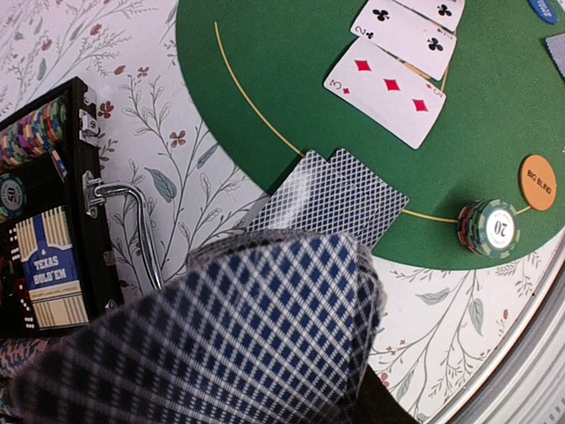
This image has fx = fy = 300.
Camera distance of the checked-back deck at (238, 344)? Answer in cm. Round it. roughly 4 cm
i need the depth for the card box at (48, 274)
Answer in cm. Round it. roughly 18 cm
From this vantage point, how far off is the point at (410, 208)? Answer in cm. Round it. roughly 20 cm
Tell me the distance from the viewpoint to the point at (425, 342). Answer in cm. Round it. roughly 19 cm
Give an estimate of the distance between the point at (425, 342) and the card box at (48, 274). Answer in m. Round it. roughly 0.29 m
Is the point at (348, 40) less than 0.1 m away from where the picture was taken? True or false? false
